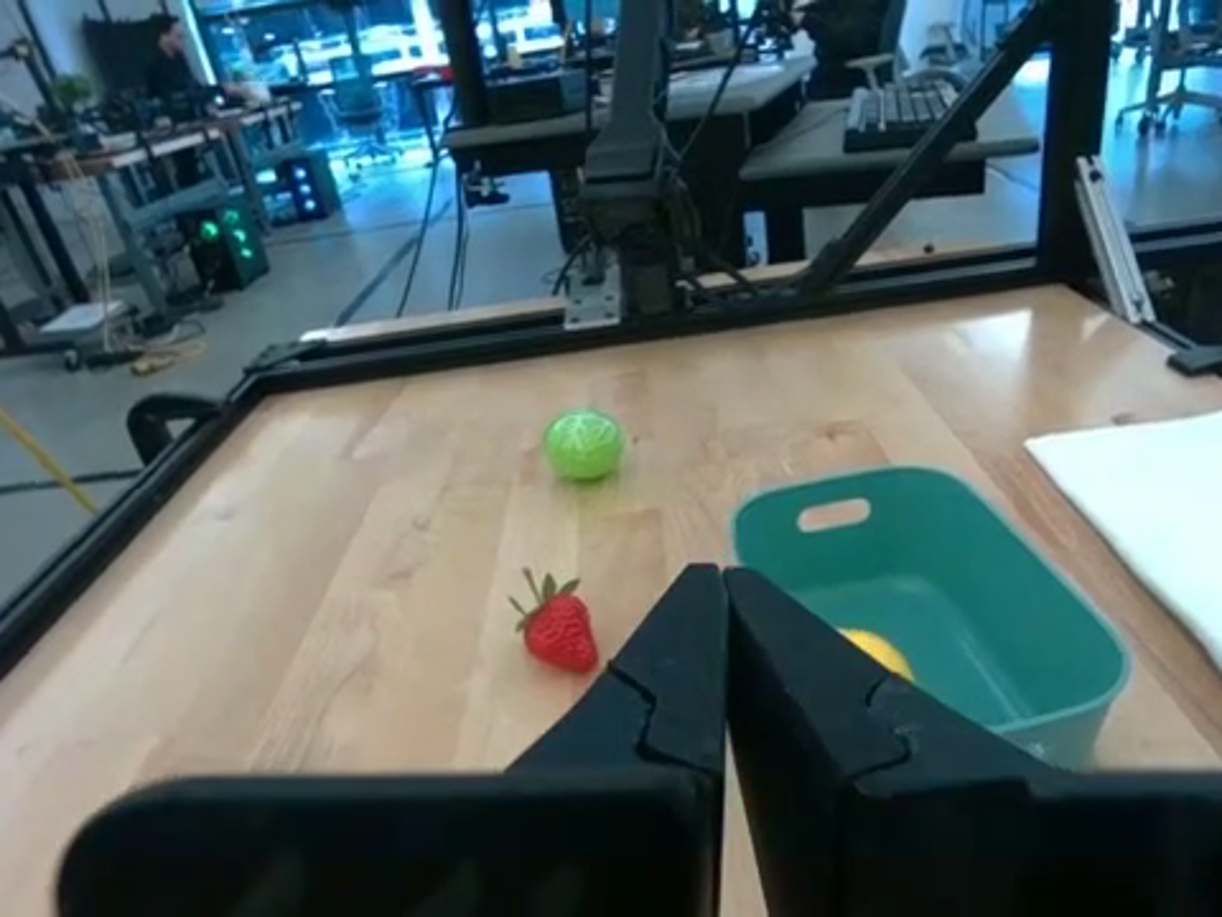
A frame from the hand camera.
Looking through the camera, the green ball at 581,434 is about 50.8 cm away.
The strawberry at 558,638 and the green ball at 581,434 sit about 17.1 cm from each other.
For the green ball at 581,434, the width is 4.7 cm.
